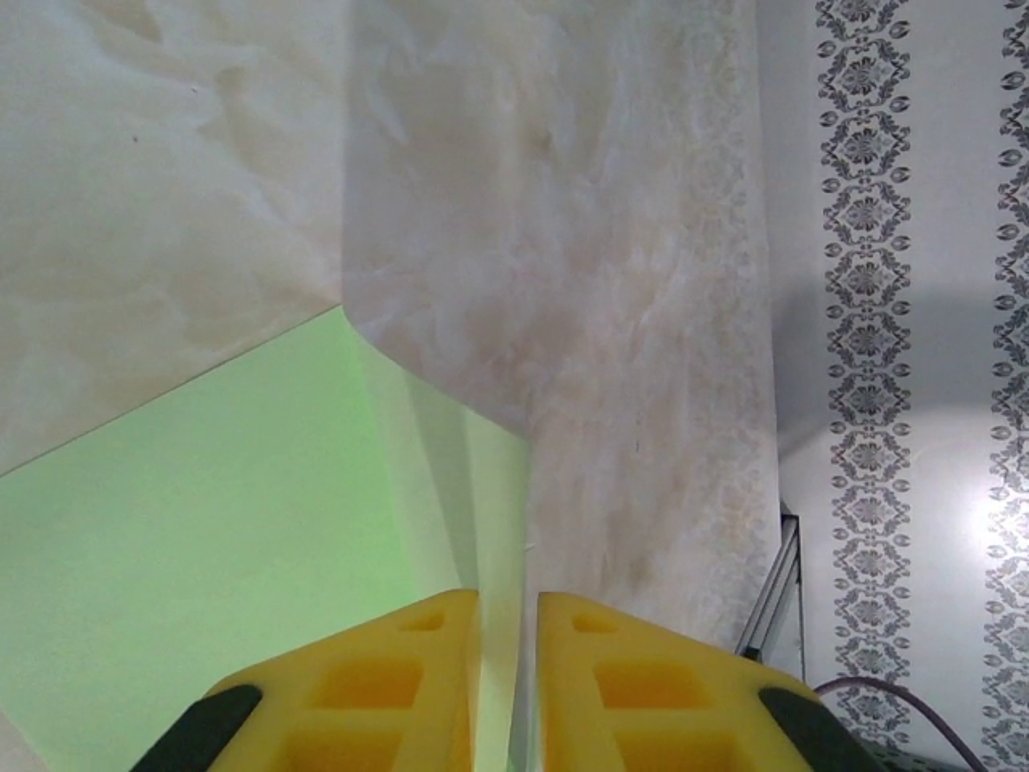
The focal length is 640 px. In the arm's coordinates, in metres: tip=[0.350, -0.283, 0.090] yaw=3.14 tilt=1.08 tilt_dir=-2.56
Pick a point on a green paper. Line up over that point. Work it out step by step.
Green paper: pixel (286, 499)
Spot straight below the gripper: (218, 561)
Error right in the image ≈ 0.017 m
Error up in the image ≈ 0.011 m
Image right, in the arm's axes = (cos(yaw), sin(yaw)) = (cos(3.14), sin(3.14)) = (-1.000, 0.002)
Image up, in the arm's axes = (-sin(yaw), cos(yaw)) = (-0.002, -1.000)
Move = error right * image right + error up * image up = 0.017 * (-1.000, 0.002) + 0.011 * (-0.002, -1.000) = (-0.017, -0.011) m
Goal = tip + move = (0.350, -0.283) + (-0.017, -0.011) = (0.333, -0.294) m
Distance to move = sqrt((-0.017)^2 + (-0.011)^2) = 0.02025 m
Lined up already (within 0.02 m)? 0.02025 >= 0.02, so no
